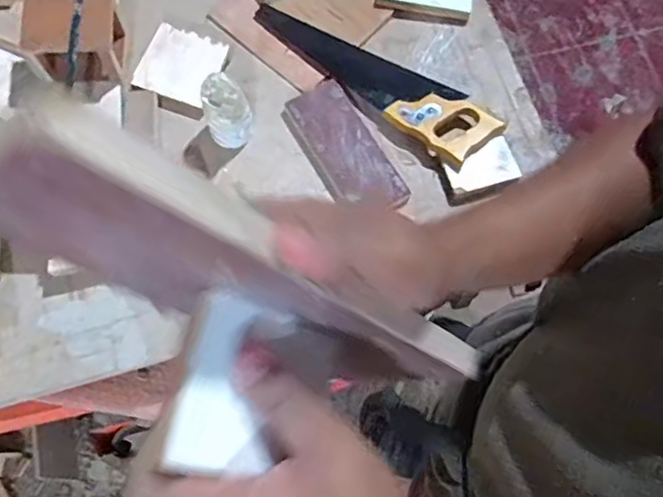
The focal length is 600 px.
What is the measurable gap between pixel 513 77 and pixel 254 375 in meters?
0.80

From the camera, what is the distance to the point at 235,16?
954mm

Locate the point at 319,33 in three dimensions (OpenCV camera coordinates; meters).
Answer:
(-0.018, -0.334, 0.934)

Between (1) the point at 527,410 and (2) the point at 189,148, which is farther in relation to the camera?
(2) the point at 189,148

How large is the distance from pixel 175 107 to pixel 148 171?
740mm

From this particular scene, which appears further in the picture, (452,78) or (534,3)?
(534,3)

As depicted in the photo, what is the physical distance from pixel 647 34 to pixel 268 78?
123.3cm

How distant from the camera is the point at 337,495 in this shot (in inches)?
10.14

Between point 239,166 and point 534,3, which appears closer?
point 239,166

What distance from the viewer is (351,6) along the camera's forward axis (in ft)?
3.12

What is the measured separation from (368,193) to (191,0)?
17.66 inches

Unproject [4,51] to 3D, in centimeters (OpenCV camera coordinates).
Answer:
(-48.6, -29.2, 89.3)

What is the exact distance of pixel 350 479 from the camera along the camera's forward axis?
0.853ft

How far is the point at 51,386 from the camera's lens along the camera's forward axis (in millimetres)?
799

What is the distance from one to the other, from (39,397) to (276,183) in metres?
0.43

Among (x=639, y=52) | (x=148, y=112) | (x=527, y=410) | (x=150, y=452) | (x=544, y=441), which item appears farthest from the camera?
(x=639, y=52)

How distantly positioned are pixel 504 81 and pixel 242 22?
417 mm

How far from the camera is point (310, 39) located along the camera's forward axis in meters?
0.93

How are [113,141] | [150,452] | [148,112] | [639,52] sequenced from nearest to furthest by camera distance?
1. [113,141]
2. [150,452]
3. [148,112]
4. [639,52]

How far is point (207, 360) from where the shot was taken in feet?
0.87

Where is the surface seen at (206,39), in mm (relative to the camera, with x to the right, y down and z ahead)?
(-190, -317, 913)

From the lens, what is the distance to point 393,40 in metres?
0.94

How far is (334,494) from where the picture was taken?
0.844ft
